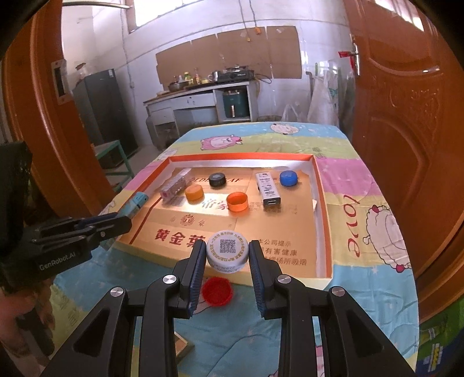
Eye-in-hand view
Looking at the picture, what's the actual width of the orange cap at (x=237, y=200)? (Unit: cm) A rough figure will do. 3
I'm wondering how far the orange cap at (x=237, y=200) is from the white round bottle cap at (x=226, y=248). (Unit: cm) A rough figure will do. 14
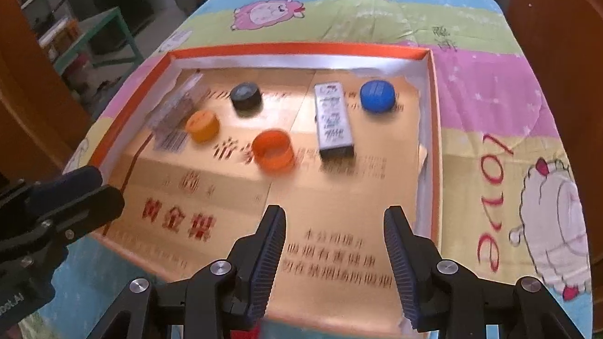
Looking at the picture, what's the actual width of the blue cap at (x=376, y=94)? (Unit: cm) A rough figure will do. 3
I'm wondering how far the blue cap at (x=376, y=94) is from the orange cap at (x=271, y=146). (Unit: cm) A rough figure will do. 9
